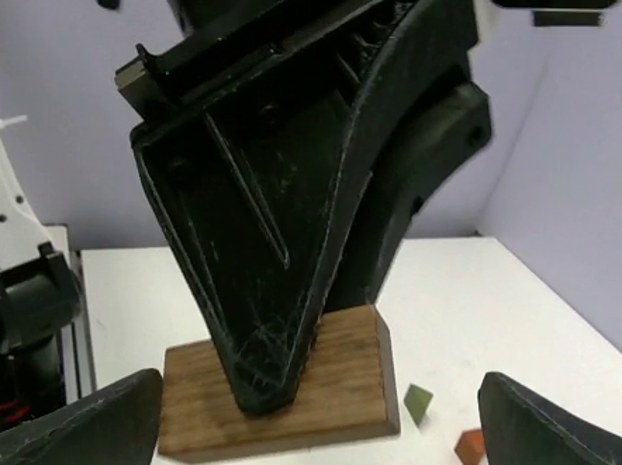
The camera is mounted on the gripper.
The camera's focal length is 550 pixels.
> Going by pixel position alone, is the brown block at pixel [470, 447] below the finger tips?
Yes.
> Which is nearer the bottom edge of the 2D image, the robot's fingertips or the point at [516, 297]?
The robot's fingertips.
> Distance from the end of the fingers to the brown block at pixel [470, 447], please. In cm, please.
About 44.3cm.
